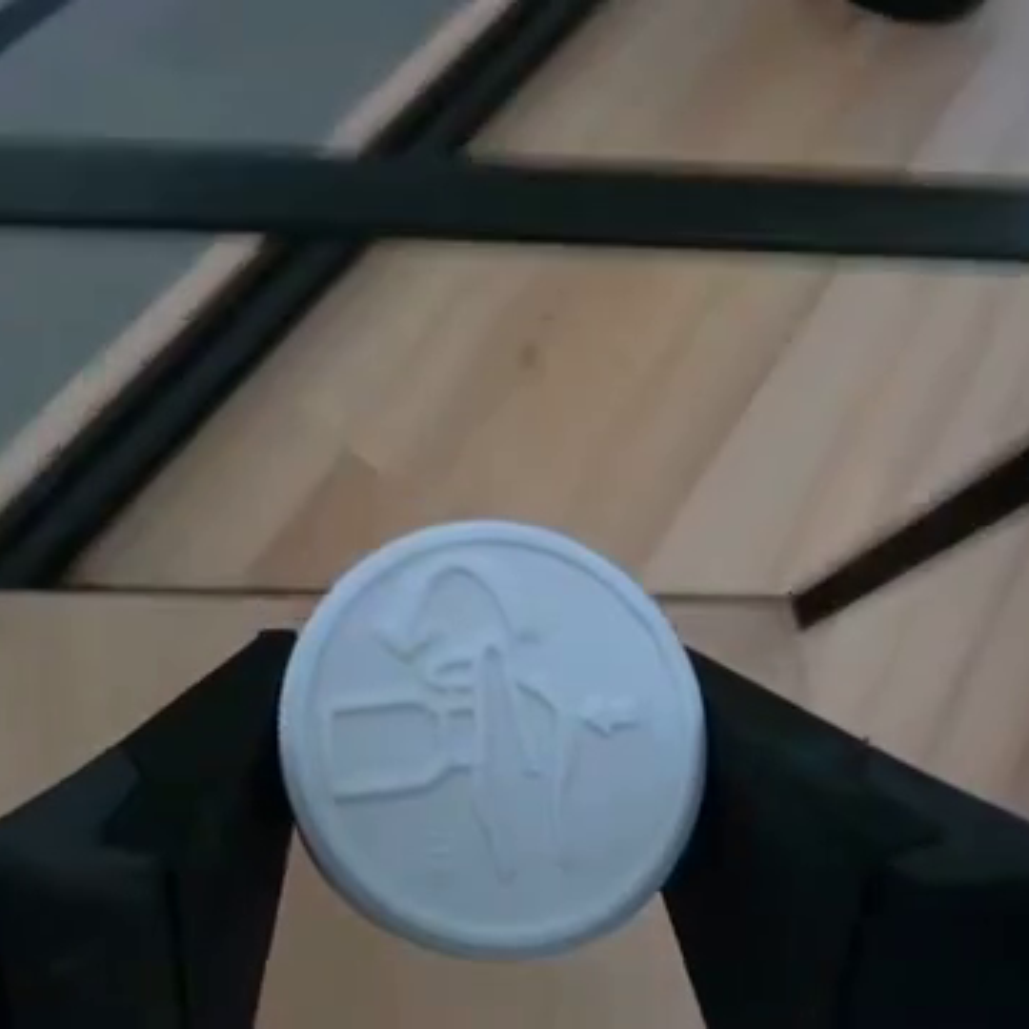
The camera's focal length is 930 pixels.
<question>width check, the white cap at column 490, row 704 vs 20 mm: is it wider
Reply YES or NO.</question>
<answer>YES.</answer>
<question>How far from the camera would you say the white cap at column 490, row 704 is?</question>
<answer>Its depth is about 8.3 cm.</answer>
